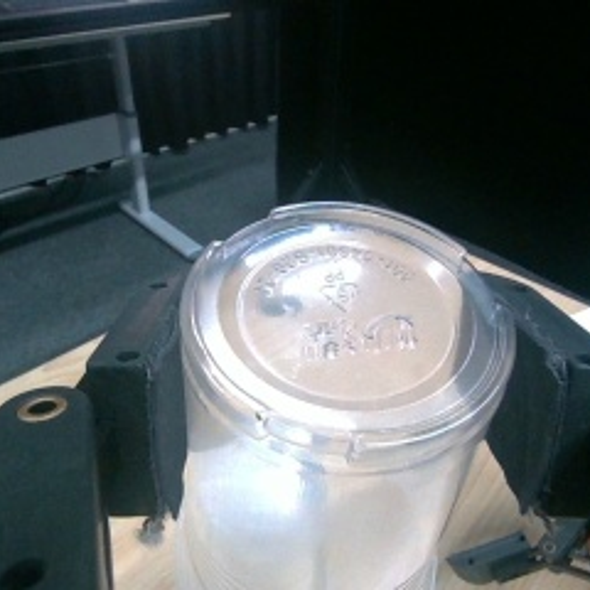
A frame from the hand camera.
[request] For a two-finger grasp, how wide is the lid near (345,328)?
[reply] Approximately 2.1in.
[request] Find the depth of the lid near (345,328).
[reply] Approximately 3.5in.
